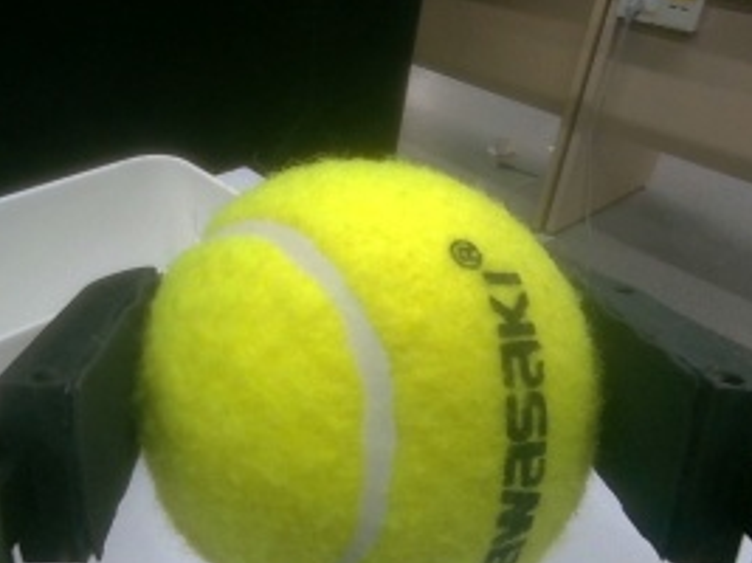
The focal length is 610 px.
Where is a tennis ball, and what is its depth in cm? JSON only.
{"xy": [370, 384], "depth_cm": 5.7}
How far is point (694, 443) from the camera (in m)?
0.07
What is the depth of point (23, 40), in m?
1.02
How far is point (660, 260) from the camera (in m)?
1.67
